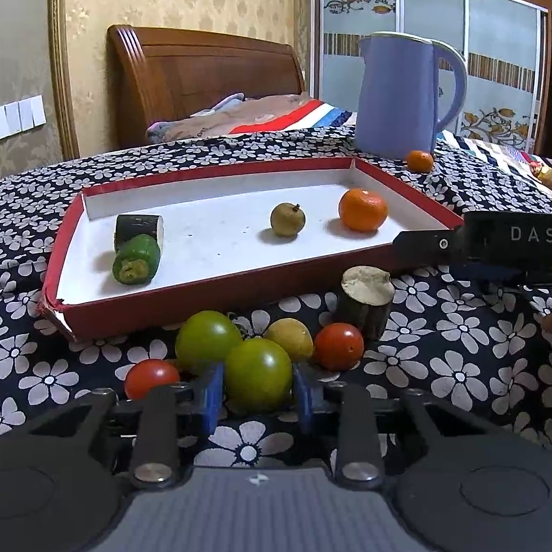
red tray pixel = 129,312
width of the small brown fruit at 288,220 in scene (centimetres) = 2.9
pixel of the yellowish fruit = 290,338
